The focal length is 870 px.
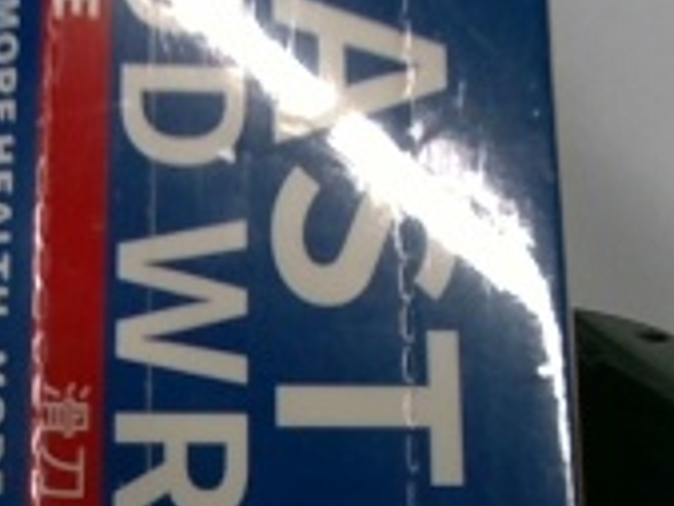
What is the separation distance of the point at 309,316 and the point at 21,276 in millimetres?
22

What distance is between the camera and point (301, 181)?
67 mm

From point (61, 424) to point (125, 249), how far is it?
0.014 metres

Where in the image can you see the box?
(305,129)

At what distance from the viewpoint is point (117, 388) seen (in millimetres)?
62

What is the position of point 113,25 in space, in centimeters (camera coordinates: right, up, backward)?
(-1.7, 1.7, -6.5)

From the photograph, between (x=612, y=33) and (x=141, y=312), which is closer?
(x=141, y=312)

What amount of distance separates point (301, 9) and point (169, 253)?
0.020 meters

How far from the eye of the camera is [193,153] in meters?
0.065

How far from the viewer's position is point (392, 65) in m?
0.064

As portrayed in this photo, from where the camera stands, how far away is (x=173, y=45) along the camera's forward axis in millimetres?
64

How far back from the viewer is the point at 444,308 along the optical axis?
67 millimetres

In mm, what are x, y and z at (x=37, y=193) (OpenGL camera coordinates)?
(-23, 5, -64)

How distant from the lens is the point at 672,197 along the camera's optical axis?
0.445ft

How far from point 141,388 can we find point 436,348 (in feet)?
0.073

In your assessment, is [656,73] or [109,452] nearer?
[109,452]

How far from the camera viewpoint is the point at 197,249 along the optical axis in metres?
0.065
